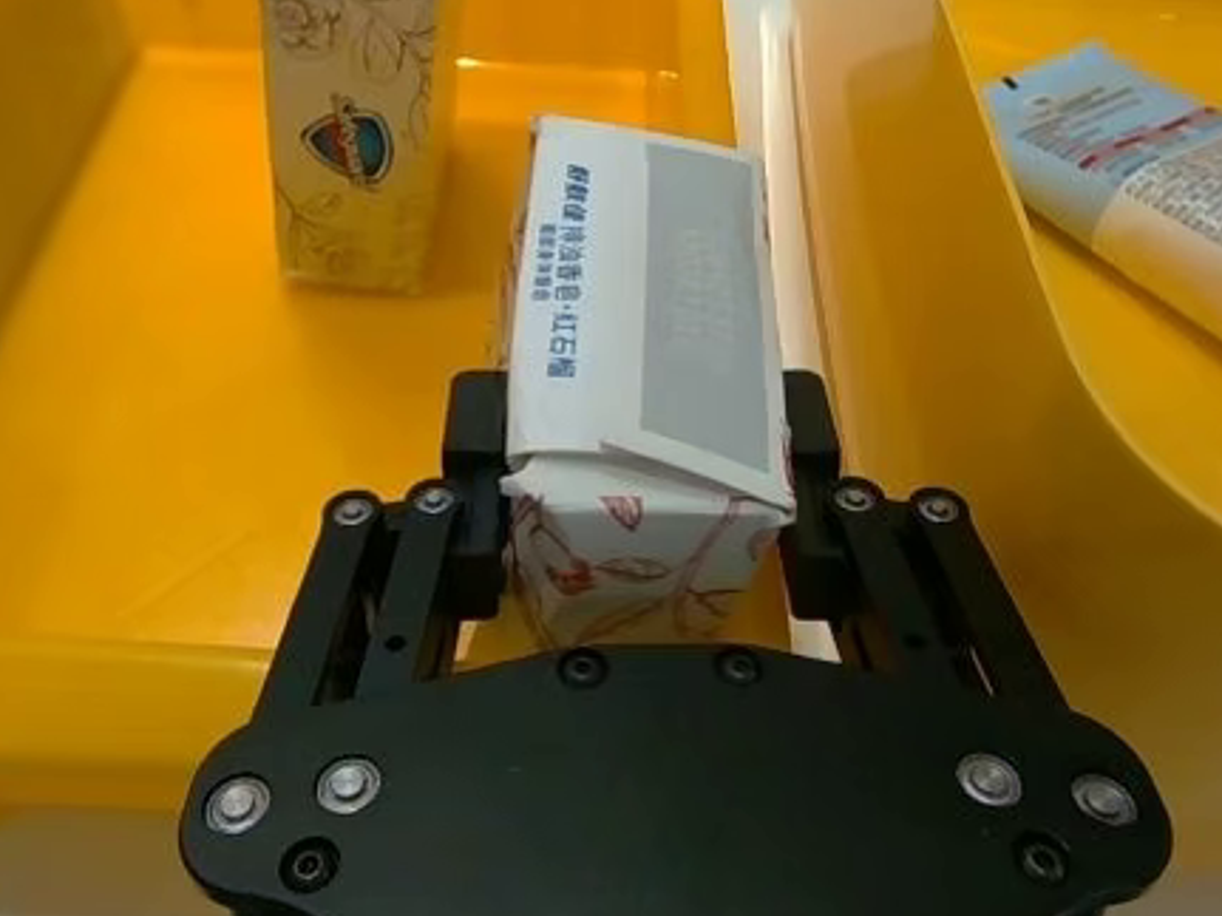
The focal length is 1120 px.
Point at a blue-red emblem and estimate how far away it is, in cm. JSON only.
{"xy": [347, 140], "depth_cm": 23.0}
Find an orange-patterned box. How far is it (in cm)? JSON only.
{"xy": [639, 367], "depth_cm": 15.1}
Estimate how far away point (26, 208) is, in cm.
26.9
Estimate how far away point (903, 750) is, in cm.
10.7
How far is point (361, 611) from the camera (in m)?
0.142
